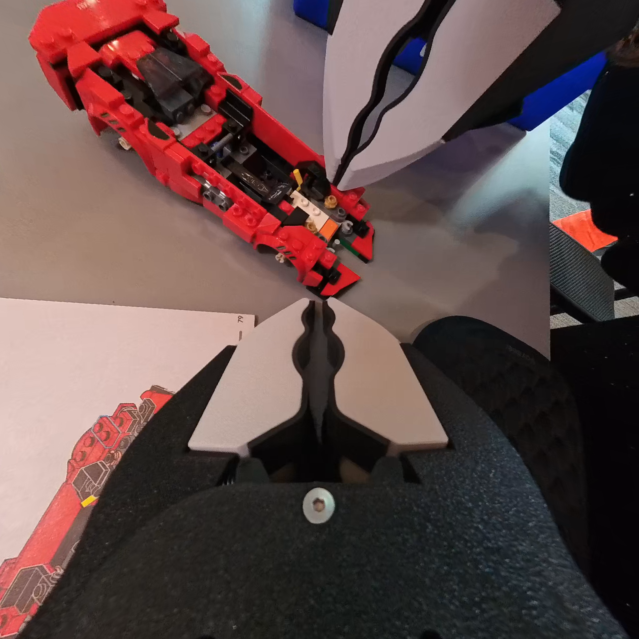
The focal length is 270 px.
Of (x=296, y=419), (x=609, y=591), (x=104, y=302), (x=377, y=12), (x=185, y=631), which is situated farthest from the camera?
(x=609, y=591)

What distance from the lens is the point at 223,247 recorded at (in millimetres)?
143

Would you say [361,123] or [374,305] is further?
[374,305]

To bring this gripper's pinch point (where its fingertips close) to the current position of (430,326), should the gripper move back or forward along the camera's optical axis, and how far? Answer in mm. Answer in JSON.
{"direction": "forward", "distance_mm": 23}

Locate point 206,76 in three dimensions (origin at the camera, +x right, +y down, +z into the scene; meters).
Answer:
(-0.057, -0.123, 0.135)

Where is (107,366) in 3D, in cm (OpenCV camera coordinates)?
(-8.8, 1.9, 11.2)

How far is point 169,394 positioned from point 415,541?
0.108 m

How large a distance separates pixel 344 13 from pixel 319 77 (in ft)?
0.433

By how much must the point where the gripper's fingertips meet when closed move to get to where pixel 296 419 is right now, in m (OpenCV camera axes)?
(-0.006, 0.035, -0.074)

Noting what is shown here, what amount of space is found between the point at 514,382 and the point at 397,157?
0.143 m

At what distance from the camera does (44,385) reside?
10.3 cm

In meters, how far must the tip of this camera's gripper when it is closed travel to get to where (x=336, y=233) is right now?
0.048

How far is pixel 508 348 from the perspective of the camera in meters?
0.167

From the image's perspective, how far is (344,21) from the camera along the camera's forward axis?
0.319ft

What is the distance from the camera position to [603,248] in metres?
1.003

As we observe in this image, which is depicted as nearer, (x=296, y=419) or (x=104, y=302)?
(x=296, y=419)

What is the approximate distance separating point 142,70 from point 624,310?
147.0 centimetres

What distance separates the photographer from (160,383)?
116mm

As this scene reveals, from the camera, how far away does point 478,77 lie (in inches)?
3.65

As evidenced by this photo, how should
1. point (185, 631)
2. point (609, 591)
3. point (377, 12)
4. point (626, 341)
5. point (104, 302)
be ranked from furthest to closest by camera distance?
1. point (626, 341)
2. point (609, 591)
3. point (104, 302)
4. point (377, 12)
5. point (185, 631)

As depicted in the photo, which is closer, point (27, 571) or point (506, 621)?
point (506, 621)

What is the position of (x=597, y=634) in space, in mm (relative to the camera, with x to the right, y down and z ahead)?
(40, 46, 39)

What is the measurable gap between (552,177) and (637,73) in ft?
7.173

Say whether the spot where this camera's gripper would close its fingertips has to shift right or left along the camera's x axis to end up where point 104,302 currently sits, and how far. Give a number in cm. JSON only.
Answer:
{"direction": "left", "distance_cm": 9.4}

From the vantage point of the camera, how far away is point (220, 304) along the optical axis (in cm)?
13.4

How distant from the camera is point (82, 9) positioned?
11.1 cm

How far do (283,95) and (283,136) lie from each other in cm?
7.0
